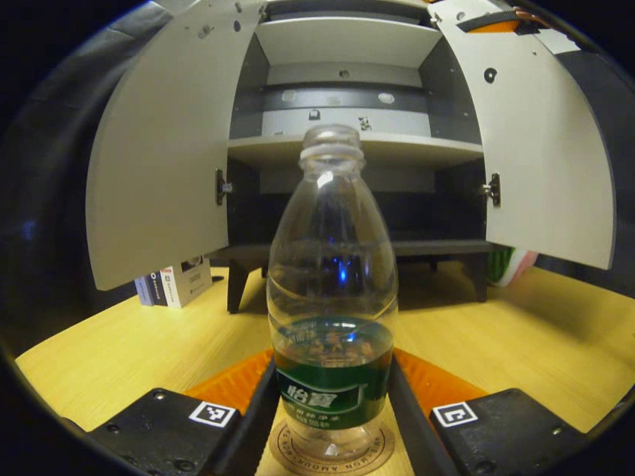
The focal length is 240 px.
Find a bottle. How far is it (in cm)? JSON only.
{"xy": [333, 284], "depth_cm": 9.9}
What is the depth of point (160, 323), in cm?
34.0
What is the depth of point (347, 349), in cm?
9.7
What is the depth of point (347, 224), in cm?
10.2
